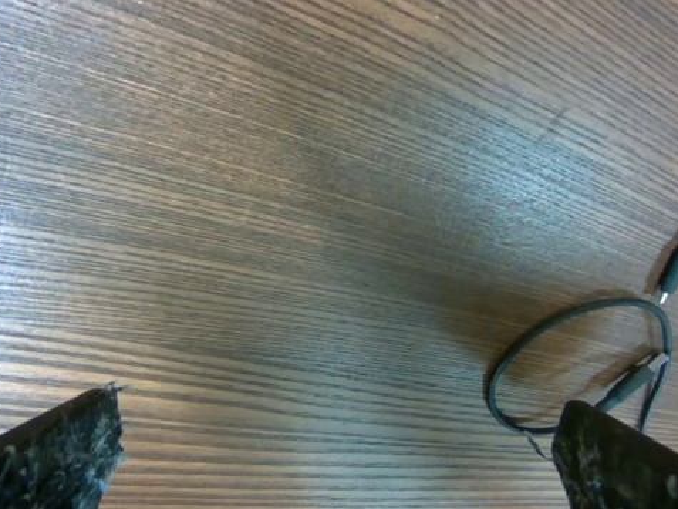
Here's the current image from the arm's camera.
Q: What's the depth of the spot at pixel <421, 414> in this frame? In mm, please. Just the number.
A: 227
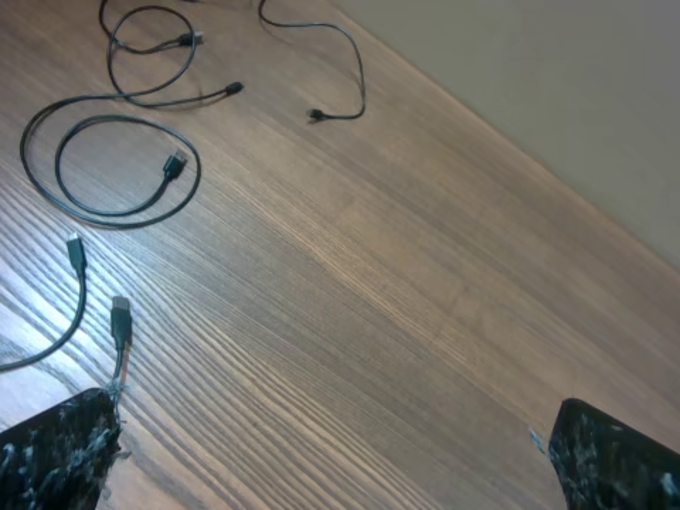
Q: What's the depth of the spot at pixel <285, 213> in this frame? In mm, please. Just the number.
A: 496
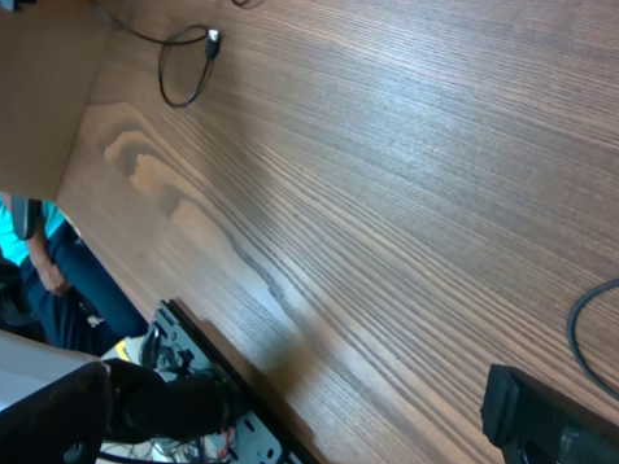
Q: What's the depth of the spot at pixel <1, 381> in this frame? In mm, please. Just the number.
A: 281
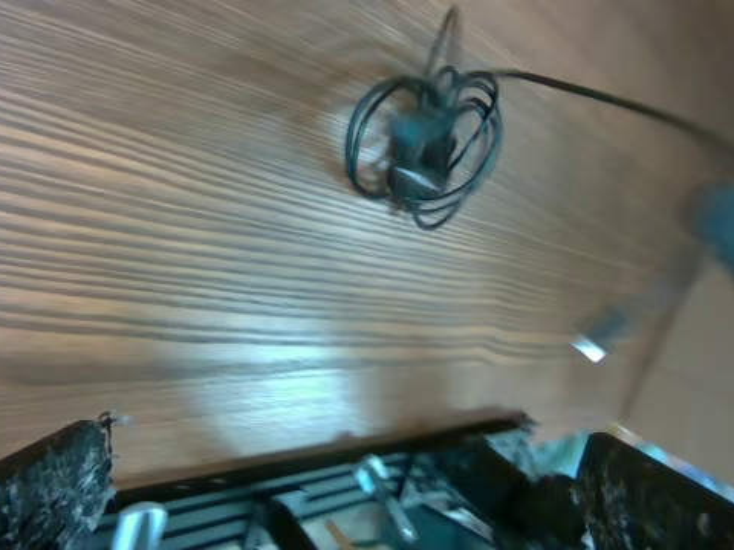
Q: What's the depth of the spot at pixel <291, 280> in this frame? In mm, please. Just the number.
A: 344
